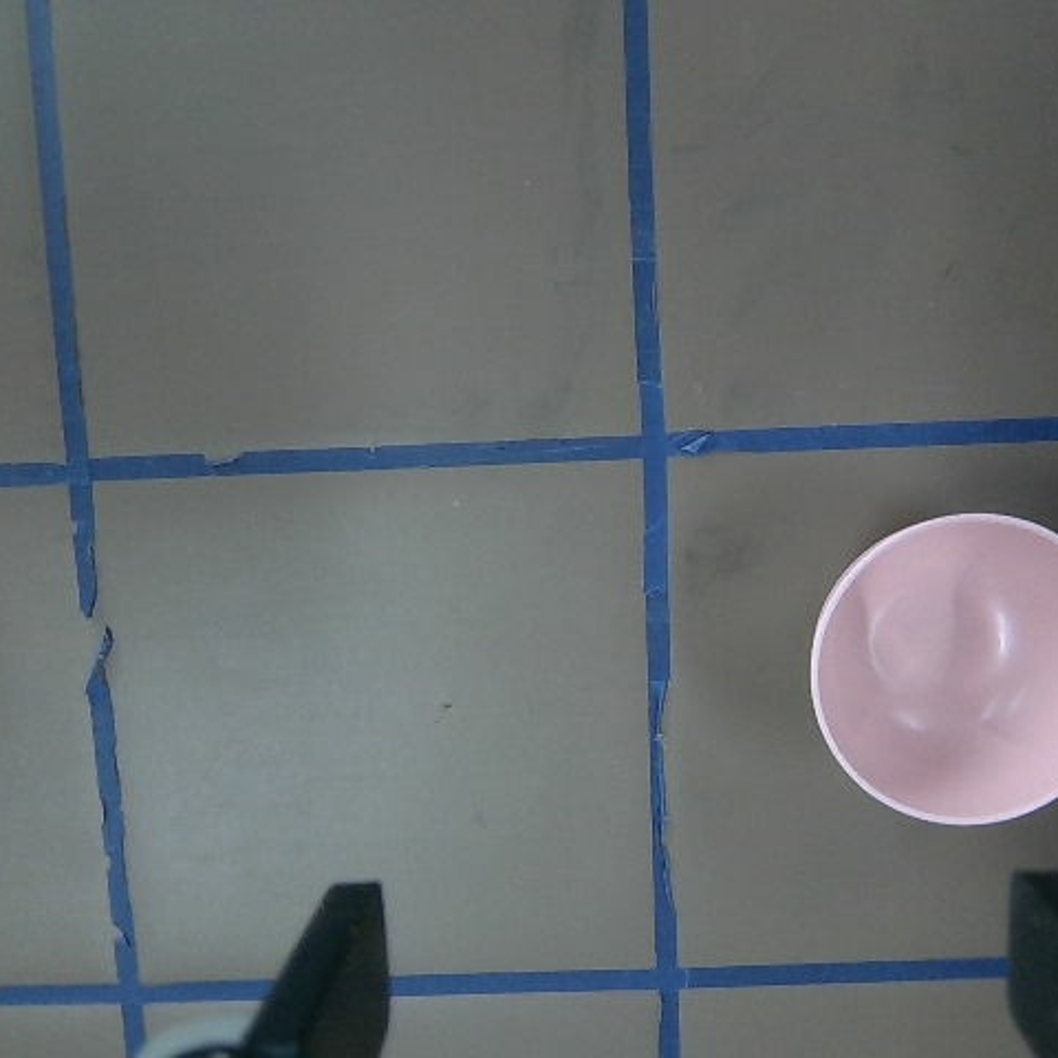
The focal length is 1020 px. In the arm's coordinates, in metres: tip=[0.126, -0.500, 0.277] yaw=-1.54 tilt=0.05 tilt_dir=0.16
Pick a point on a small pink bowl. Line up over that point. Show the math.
Small pink bowl: at (973, 666)
Going straight down, the gripper lands at: (654, 630)
Gap right in the picture ≈ 0.136 m
Gap up in the picture ≈ -0.018 m
Picture right, in the arm's axes = (cos(yaw), sin(yaw)) = (cos(-1.54), sin(-1.54)) = (0.031, -1.000)
Picture up, in the arm's axes = (-sin(yaw), cos(yaw)) = (1.000, 0.031)
Move = gap right × picture right + gap up × picture up = 0.136 × (0.031, -1.000) + (-0.018) × (1.000, 0.031) = (-0.014, -0.137) m
Target = tip + move = (0.126, -0.500) + (-0.014, -0.137) = (0.112, -0.637) m
Distance to move = √((-0.014)² + (-0.137)²) = 0.138 m
Already lined up (within 0.02 m)? 0.138 ≥ 0.02, so no
